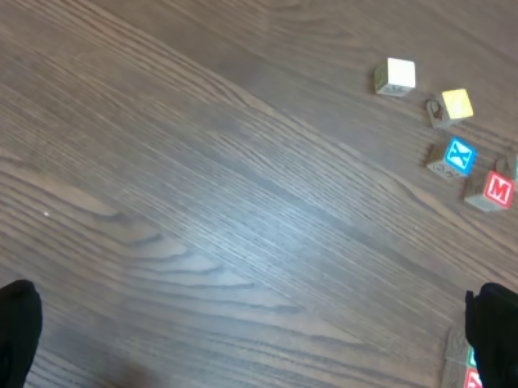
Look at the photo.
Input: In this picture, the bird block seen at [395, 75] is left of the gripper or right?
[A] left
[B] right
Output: B
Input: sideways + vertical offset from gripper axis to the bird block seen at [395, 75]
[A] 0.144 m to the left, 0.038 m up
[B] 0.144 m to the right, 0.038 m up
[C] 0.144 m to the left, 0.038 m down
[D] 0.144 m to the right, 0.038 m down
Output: D
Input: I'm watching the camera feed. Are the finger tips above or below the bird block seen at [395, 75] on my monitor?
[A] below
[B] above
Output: A
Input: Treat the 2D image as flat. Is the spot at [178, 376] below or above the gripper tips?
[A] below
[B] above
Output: A
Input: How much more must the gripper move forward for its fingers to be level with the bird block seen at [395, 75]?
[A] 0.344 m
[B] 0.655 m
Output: A
